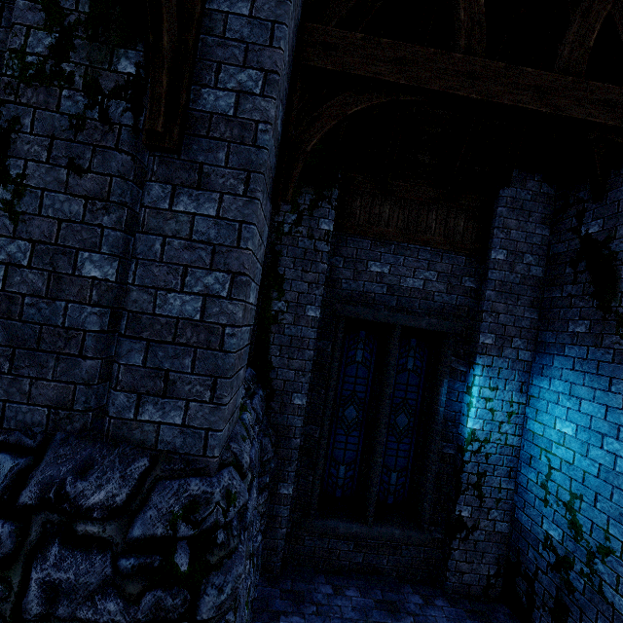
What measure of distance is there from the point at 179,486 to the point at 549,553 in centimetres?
573

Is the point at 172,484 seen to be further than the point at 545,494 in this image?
No

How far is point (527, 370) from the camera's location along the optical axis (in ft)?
17.8

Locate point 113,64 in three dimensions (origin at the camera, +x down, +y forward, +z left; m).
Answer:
(-1.75, 2.20, 1.40)

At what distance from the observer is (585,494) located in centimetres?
429

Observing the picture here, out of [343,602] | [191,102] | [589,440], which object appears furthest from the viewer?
[343,602]

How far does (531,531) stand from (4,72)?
8269 millimetres

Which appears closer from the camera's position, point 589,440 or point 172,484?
point 172,484

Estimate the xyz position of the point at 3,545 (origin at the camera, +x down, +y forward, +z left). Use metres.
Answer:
(1.37, 1.82, 1.80)

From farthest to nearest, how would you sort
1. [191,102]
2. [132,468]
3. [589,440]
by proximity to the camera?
1. [589,440]
2. [191,102]
3. [132,468]

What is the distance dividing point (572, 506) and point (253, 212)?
5.85 meters

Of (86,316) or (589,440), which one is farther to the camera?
(589,440)

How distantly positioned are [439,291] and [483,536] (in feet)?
14.1

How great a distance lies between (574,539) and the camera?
14.3 feet

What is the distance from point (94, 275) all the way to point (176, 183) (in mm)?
861

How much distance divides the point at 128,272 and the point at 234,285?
86 cm

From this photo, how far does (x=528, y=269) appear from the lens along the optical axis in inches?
215

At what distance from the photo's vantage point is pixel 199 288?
7.24ft

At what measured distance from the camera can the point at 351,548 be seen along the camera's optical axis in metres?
5.50

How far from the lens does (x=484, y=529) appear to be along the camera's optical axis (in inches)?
210

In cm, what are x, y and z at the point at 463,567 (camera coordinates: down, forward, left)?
(435, 531, -260)

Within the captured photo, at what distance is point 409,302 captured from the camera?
5.64 m

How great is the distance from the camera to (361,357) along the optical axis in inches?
233
